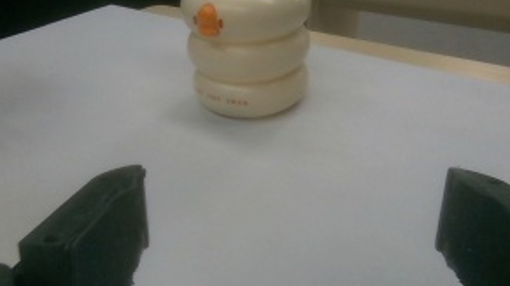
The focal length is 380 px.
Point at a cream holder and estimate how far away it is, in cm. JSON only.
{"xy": [247, 41], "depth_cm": 28.4}
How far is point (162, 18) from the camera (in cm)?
55.4
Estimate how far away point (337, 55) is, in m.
0.429
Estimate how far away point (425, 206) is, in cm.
23.7
